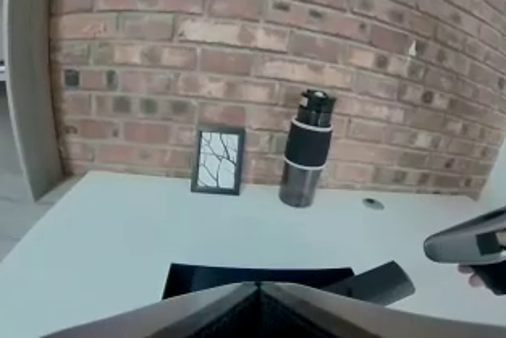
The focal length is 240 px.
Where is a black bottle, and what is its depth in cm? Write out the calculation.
Location: (304, 149)
Edge pixels: (284, 144), (327, 153)
Span in the image = √((327 - 284)² + (153 - 144)²) = 44 px
Physical span ≈ 8.8 cm
Distance from the camera = focal length × physical span / span in the image = 240 × 8.8 / 44 = 48.0 cm
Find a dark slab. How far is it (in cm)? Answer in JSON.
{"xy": [210, 278], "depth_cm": 28.5}
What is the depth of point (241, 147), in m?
0.54
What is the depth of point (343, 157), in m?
0.61
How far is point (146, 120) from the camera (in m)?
0.52
